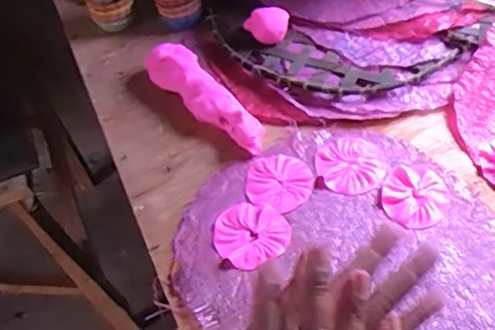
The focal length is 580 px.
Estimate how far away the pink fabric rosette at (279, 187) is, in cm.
66.0
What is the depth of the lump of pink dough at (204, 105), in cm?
71.6
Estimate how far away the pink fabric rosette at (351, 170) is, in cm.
67.4
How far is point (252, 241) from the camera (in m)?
0.622
